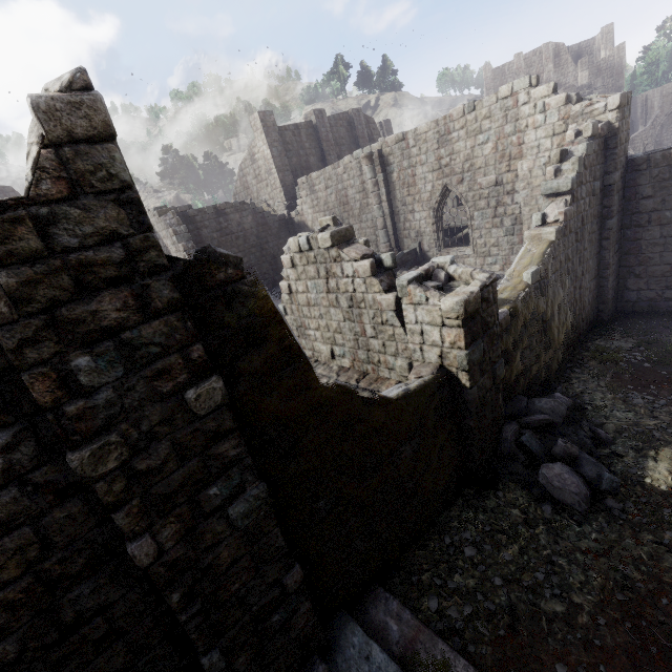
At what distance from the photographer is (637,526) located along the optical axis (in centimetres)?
592

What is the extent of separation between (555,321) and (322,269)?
23.4 ft

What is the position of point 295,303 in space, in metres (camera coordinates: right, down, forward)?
(-1.31, -1.04, 10.87)

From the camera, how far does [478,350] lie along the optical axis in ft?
21.2

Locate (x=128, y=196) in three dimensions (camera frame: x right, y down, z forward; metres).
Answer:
(-1.74, -1.17, 2.82)

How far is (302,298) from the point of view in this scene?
34.1ft

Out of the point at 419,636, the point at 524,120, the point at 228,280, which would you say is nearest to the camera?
the point at 228,280

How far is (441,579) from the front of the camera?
19.2 feet

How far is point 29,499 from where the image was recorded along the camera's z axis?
113 inches

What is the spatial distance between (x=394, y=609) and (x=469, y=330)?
490 cm

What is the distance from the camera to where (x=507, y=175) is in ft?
44.3

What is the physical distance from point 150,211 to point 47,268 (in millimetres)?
19425

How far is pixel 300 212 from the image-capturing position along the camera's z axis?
2450 centimetres

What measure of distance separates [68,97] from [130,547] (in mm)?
3774

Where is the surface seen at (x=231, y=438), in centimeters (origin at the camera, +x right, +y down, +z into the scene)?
(-113, 111, 364)

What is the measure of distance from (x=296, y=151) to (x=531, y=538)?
2747cm

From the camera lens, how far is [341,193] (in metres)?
20.6

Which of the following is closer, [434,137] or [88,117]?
[88,117]

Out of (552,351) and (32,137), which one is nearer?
(32,137)

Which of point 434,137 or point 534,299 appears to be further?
point 434,137

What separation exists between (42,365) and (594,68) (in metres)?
83.5

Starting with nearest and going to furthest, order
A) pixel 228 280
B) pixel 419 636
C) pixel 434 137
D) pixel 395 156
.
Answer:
pixel 228 280 < pixel 419 636 < pixel 434 137 < pixel 395 156

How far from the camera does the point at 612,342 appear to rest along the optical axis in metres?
11.5
